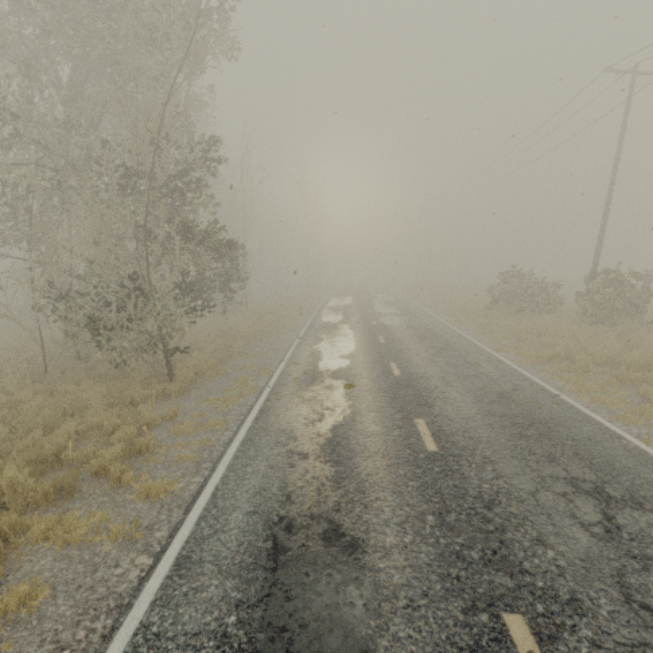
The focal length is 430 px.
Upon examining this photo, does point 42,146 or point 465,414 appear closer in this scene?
point 465,414

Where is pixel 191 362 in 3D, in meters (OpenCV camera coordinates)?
(-4.68, 1.25, 14.49)

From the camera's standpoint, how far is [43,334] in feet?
74.5

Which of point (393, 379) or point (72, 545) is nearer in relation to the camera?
point (72, 545)

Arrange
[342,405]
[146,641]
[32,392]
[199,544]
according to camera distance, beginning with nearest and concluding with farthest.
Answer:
[146,641], [199,544], [342,405], [32,392]

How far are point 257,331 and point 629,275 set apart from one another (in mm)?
17129

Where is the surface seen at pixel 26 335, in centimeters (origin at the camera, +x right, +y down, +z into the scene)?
(-1713, 55, 2299)

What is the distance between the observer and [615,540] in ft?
17.7

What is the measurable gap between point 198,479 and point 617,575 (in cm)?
567

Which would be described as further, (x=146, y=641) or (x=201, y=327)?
(x=201, y=327)

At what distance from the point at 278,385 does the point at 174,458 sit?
14.6ft

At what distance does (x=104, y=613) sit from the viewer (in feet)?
14.5

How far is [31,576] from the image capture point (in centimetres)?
498

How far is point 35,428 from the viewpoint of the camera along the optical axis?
30.5ft

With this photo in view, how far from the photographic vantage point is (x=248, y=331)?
19.6 metres

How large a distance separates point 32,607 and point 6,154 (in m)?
13.0

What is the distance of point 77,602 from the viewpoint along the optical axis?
462cm

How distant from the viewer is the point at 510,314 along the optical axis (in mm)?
24625

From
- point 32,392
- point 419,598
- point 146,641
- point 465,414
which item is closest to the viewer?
point 146,641

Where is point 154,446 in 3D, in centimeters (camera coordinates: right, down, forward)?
(-358, 247, 866)

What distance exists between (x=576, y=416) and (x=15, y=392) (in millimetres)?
14511

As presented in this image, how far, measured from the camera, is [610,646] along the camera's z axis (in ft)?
13.0

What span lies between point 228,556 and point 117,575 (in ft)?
4.41
